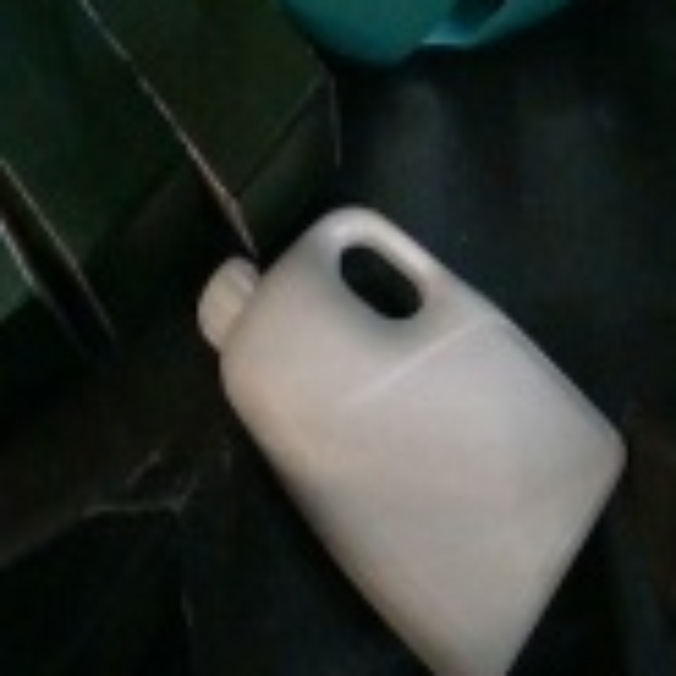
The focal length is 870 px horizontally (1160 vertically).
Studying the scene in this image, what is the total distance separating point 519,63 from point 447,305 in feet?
0.180

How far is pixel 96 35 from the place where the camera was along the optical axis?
0.130m

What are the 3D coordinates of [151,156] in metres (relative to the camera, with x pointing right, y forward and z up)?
(-0.027, 0.127, 0.020)

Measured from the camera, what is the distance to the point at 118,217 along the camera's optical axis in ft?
0.412

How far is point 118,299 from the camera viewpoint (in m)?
0.138

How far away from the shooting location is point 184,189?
13.1 cm

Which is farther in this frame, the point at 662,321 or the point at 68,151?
the point at 662,321

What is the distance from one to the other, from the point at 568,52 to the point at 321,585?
0.312 ft

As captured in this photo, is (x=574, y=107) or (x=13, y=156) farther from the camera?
(x=574, y=107)

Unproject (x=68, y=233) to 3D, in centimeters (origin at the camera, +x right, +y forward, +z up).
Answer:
(-3.8, 12.4, 1.1)

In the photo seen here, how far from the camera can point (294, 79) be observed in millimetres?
132

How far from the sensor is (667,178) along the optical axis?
0.567 ft

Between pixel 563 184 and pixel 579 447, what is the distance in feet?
0.168

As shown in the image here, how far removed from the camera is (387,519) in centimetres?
13.3

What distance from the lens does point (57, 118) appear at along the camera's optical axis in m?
0.127

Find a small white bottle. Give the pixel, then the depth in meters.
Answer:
[431,464], 0.133 meters

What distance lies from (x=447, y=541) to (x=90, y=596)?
58 millimetres
